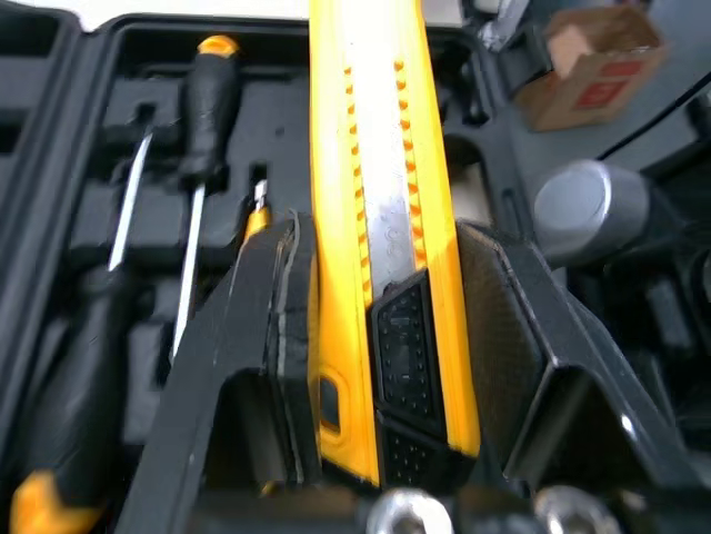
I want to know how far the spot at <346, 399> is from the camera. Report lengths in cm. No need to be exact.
8 centimeters

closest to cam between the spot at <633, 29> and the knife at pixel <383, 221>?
the knife at pixel <383, 221>

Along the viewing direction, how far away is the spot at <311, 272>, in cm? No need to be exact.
7 centimeters

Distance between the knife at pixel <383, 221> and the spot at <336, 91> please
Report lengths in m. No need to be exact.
0.03 meters

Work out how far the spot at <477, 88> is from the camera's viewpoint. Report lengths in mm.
210 millimeters

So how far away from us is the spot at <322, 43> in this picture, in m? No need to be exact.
0.11 meters

